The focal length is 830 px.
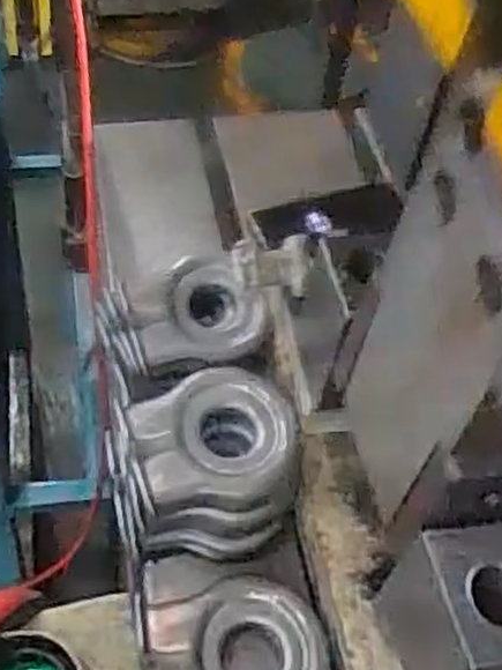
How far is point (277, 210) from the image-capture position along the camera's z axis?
828mm

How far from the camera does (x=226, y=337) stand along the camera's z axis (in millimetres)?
663

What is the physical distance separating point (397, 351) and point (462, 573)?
252 millimetres

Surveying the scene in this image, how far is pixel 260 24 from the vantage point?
2.729 meters

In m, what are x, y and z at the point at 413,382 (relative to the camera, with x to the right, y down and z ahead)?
(0.121, 0.032, 0.655)

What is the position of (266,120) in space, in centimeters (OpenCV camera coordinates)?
(1.7, -23.7, 89.2)

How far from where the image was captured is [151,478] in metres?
0.575

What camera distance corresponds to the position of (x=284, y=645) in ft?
1.943

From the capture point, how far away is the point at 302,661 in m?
0.588

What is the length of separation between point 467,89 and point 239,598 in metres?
0.407

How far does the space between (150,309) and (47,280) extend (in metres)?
1.355

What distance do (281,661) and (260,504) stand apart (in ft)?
0.309

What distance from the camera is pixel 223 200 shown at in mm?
785

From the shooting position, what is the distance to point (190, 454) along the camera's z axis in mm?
588

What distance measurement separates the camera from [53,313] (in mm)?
1928

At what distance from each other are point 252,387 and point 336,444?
0.084 meters

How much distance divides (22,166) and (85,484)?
1.910ft

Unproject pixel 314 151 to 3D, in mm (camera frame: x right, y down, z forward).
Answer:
(66, -192, 854)
